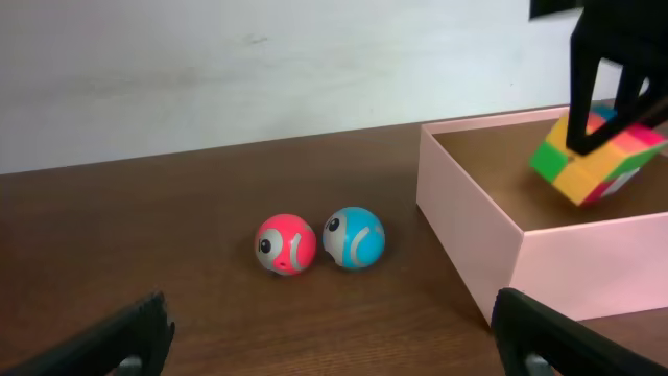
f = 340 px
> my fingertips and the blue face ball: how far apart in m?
About 0.207 m.
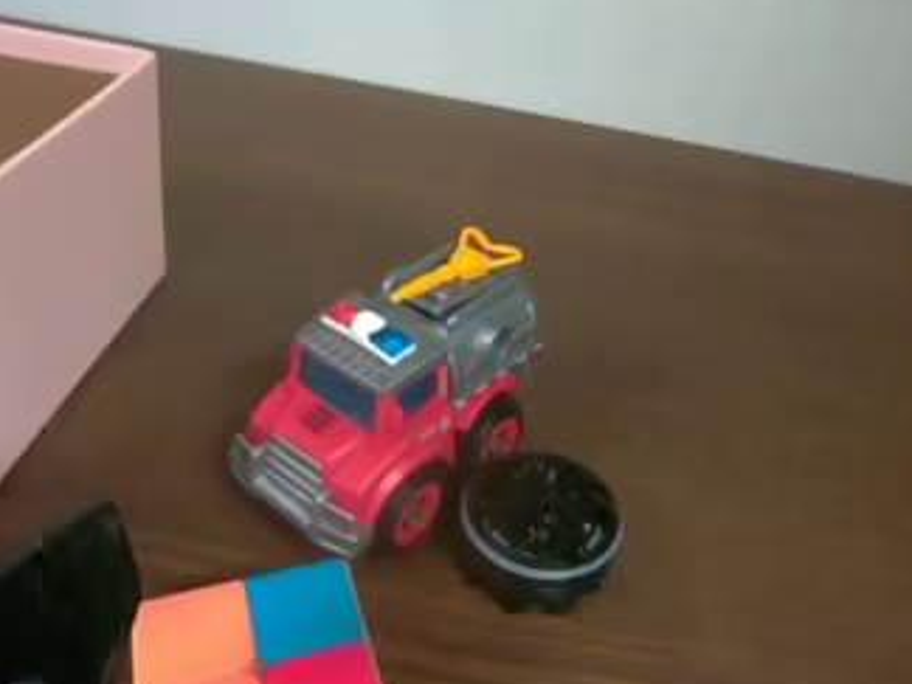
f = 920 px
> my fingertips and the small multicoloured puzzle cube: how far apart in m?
About 0.145 m.
